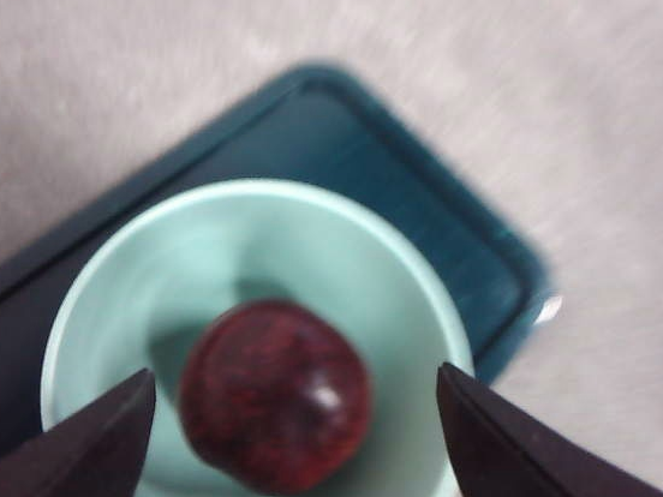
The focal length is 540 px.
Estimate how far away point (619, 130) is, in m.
0.299
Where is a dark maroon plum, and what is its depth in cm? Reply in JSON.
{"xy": [275, 397], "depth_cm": 15.2}
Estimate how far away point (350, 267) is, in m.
0.199
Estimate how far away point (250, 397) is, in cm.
15.2
